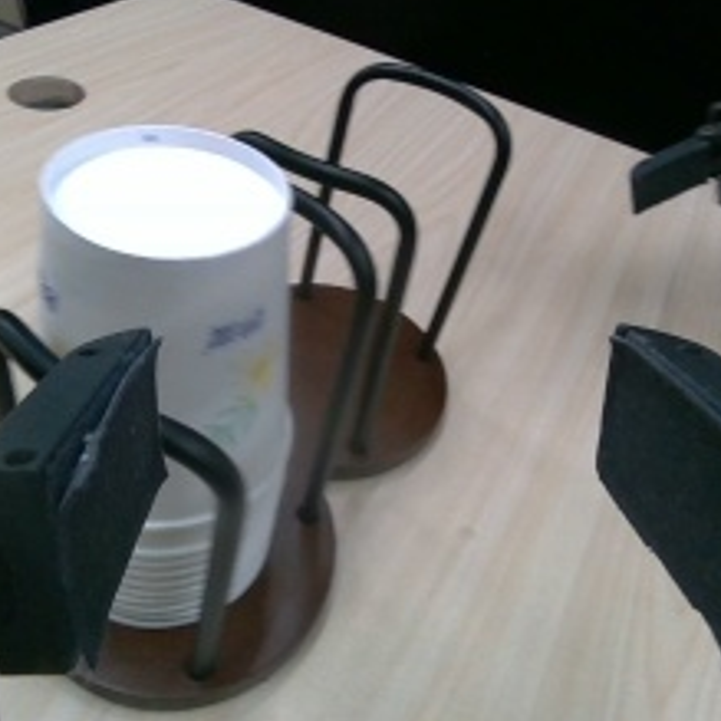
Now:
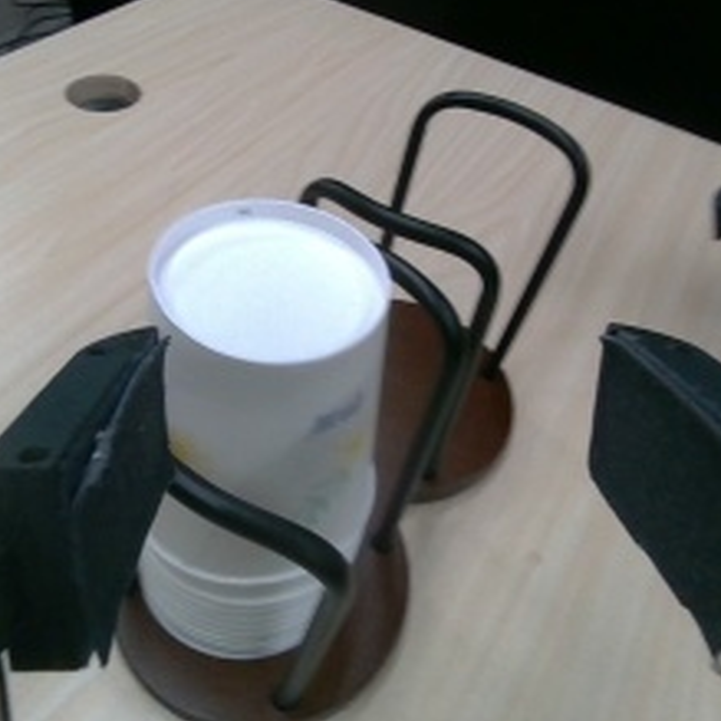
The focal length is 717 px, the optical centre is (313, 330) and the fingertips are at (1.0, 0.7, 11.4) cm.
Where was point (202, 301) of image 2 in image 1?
[96, 209]
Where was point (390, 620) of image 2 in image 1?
[315, 592]
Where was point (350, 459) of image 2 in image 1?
[256, 388]
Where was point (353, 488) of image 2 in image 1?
[264, 426]
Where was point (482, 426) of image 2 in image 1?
[415, 405]
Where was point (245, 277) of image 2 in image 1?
[144, 190]
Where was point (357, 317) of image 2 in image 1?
[256, 224]
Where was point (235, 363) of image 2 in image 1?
[123, 259]
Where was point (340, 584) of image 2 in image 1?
[235, 498]
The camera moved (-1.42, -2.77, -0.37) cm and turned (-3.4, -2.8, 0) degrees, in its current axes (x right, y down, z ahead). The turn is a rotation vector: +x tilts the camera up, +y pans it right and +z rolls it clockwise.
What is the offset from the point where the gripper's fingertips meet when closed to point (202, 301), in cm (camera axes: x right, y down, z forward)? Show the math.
In image 1: (96, 209)
Lens distortion: small
Without the rotation = (96, 209) rotated by (3.4, 2.8, 0) degrees = (131, 167)
Disparity in y = 167 - 301 = -134 px
Pixels from centre = 167 - 330 = -163 px
Depth = (focal length × move down - pixels from centre × move ahead) / disparity = (717 × (-2.77) - (-163) × (-0.37)) / (-134) = (-1986.09 - 60.31) / (-134) = -2046.4 / (-134) = 15.3 cm
Right of the camera = (x - centre x) × depth / focal length = (202 - 313) × 15.3 / 717 = -2.4 cm
Down from the camera = (y - centre y) × depth / focal length = (301 - 330) × 15.3 / 717 = -0.6 cm
From the fingertips = (right, down, depth) - fingertips = (-2.4, -0.6, 15.3) - (1.0, 0.7, 11.4) = (-3.4, -1.3, 3.9) cm
Would the fingertips close on that exact spot? no
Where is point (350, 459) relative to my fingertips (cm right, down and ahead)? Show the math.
In image 1: (256, 388)
Lens distortion: small
Without the rotation = (256, 388) rotated by (3.4, 2.8, 0) degrees = (291, 345)
Disparity in y = 345 - 459 = -114 px
Pixels from centre = 345 - 330 = 15 px
Depth = (focal length × move down - pixels from centre × move ahead) / disparity = (717 × (-2.77) - 15 × (-0.37)) / (-114) = (-1986.09 - (-5.55)) / (-114) = -1980.54 / (-114) = 17.4 cm
Right of the camera = (x - centre x) × depth / focal length = (350 - 313) × 17.4 / 717 = 0.9 cm
Down from the camera = (y - centre y) × depth / focal length = (459 - 330) × 17.4 / 717 = 3.1 cm
From the fingertips = (right, down, depth) - fingertips = (0.9, 3.1, 17.4) - (1.0, 0.7, 11.4) = (-0.1, 2.4, 6.0) cm
Would the fingertips close on that exact spot? no
